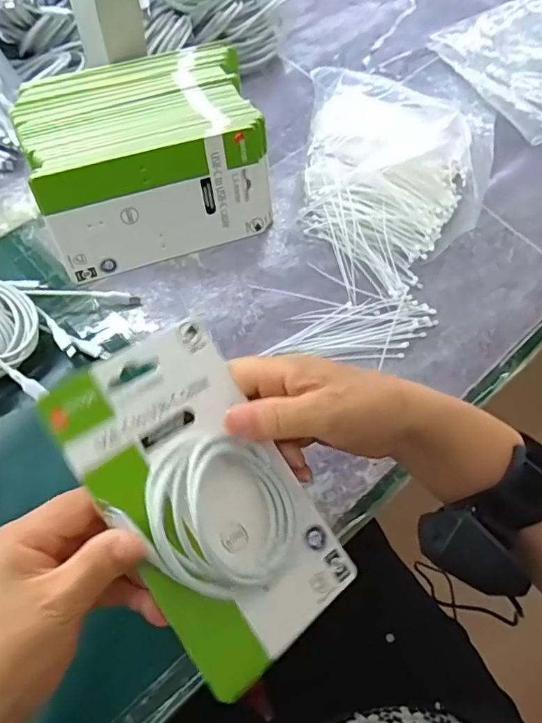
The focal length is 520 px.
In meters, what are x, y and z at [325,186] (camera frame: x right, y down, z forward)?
(0.051, -0.166, 0.497)

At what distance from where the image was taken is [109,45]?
0.440m

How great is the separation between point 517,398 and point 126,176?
2.171 meters

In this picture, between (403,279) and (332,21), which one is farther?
(332,21)

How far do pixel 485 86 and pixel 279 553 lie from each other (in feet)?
1.847

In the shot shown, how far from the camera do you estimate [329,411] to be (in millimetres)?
281

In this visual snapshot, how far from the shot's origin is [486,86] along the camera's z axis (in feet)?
1.920

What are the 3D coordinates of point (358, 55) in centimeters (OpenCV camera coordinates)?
(10.2, -35.5, 60.9)

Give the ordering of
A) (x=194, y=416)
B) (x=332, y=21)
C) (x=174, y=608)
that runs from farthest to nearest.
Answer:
(x=332, y=21) > (x=194, y=416) > (x=174, y=608)

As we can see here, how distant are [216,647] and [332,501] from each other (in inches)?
6.13

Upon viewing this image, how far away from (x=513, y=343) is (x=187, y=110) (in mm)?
338

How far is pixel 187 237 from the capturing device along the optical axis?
1.550 ft

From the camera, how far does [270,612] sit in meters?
0.282

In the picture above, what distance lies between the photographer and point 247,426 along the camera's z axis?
0.929 feet

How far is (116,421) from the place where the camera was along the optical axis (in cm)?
27.6

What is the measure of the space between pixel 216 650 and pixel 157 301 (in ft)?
0.954

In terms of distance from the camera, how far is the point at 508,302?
47.0 centimetres

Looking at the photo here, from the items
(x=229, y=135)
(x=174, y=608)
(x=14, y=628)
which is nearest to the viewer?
(x=14, y=628)

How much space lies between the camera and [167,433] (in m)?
0.286

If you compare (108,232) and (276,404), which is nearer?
(276,404)

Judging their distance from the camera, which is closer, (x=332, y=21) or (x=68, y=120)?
(x=68, y=120)

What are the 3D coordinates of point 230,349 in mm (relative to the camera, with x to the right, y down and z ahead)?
(-34, -10, 446)

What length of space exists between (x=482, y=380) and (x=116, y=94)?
1.279 ft
